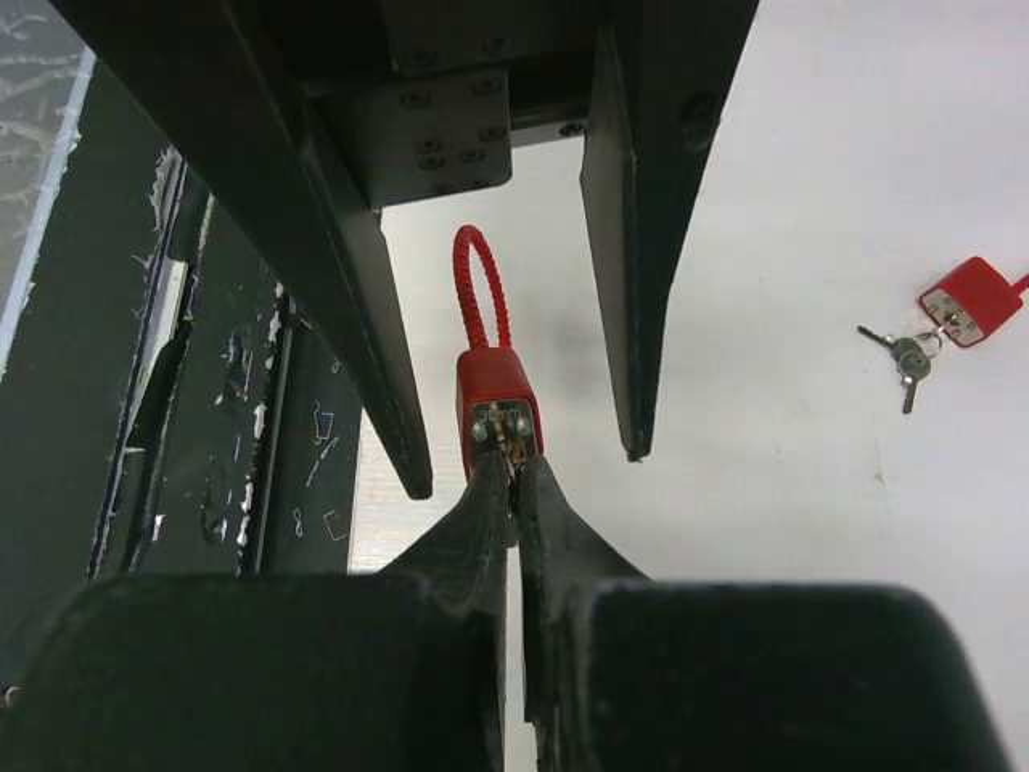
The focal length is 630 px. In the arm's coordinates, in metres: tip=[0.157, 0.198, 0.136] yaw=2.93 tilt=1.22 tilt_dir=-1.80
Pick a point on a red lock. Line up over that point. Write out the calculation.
Red lock: pixel (973, 298)
Going straight down, the gripper lands at: (508, 540)
Offset right in the image ~ 0.221 m
Offset up in the image ~ 0.110 m
Image right, in the arm's axes = (cos(yaw), sin(yaw)) = (cos(2.93), sin(2.93)) = (-0.978, 0.210)
Image up, in the arm's axes = (-sin(yaw), cos(yaw)) = (-0.210, -0.978)
Move = offset right * image right + offset up * image up = 0.221 * (-0.978, 0.210) + 0.110 * (-0.210, -0.978) = (-0.239, -0.061) m
Goal = tip + move = (0.157, 0.198) + (-0.239, -0.061) = (-0.082, 0.137) m
Length of the move = sqrt((-0.239)**2 + (-0.061)**2) = 0.247 m
Lined up already (within 0.02 m)? 0.247 >= 0.02, so no
